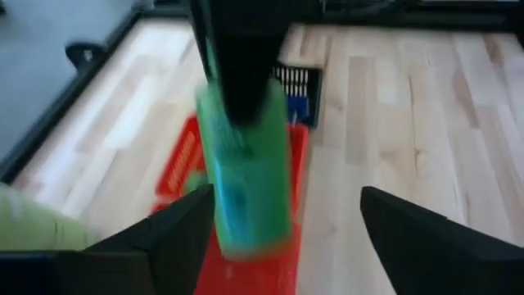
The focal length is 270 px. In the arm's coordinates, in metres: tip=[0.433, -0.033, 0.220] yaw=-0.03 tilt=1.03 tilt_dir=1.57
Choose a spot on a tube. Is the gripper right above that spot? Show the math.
Tube: at (245, 188)
Spot straight below the gripper: (284, 283)
Error right in the image ≈ -0.018 m
Error up in the image ≈ 0.007 m
Image right, in the arm's axes = (cos(yaw), sin(yaw)) = (cos(-0.03), sin(-0.03)) = (1.000, -0.030)
Image up, in the arm's axes = (-sin(yaw), cos(yaw)) = (0.030, 1.000)
Move = error right × image right + error up × image up = -0.018 × (1.000, -0.030) + 0.007 × (0.030, 1.000) = (-0.018, 0.008) m
Goal = tip + move = (0.433, -0.033) + (-0.018, 0.008) = (0.415, -0.025) m
Length of the move = √((-0.018)² + 0.008²) = 0.01970 m
Lined up (within 0.02 m)? 0.01970 < 0.02, so yes
